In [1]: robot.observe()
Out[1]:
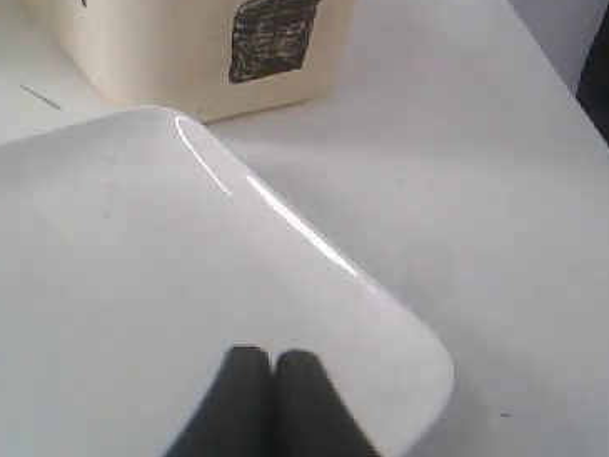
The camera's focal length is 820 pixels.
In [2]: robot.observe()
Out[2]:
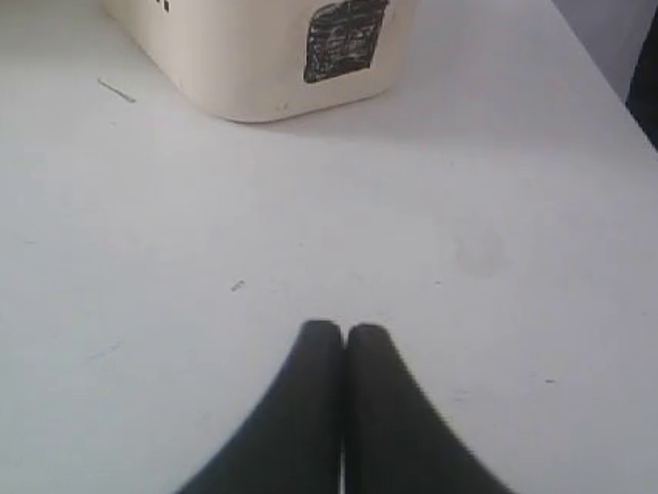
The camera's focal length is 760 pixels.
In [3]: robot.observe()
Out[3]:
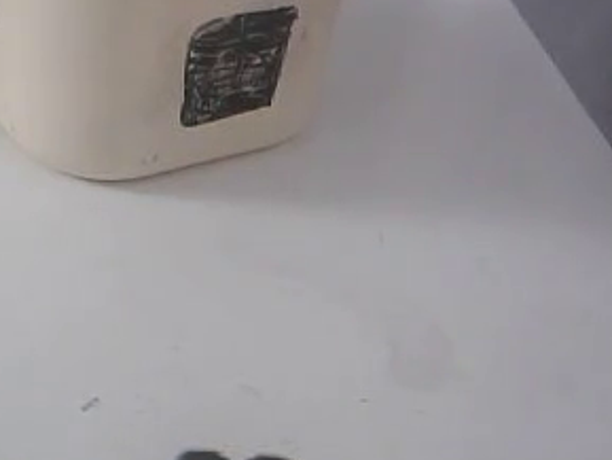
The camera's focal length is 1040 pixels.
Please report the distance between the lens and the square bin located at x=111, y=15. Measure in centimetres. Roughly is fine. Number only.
41
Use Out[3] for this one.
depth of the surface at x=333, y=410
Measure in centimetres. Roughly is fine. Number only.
37
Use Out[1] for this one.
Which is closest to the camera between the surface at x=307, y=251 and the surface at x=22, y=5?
surface at x=307, y=251
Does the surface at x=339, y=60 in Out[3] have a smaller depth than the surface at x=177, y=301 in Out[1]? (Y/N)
N
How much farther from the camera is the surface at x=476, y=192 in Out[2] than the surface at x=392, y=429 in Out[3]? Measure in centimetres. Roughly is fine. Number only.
8
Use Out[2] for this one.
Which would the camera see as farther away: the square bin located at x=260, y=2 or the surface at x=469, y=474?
square bin located at x=260, y=2
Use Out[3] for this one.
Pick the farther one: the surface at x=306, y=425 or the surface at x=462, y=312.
surface at x=462, y=312
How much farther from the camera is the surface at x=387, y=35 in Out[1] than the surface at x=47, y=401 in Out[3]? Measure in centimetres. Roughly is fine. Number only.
28
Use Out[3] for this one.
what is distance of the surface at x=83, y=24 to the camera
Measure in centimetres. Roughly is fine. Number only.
41
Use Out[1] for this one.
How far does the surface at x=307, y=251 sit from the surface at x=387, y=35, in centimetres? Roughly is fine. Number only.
29
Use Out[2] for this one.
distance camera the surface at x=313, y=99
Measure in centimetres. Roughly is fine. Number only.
49
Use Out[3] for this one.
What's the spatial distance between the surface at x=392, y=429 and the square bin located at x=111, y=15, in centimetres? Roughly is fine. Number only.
19
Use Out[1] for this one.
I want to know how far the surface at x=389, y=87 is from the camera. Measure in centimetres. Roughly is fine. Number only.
56
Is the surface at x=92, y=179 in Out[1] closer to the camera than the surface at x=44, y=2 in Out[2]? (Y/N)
Y
